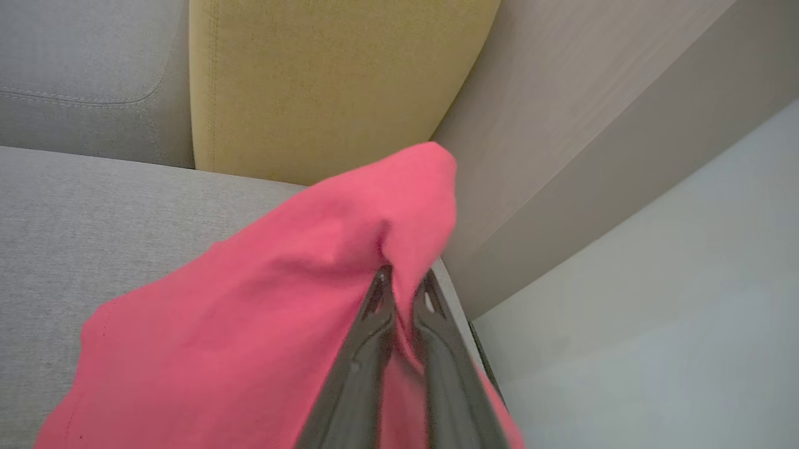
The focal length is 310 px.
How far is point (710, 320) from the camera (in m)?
0.297
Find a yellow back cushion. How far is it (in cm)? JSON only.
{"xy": [313, 82], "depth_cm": 31.9}
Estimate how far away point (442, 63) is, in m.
0.341
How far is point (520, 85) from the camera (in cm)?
33.9
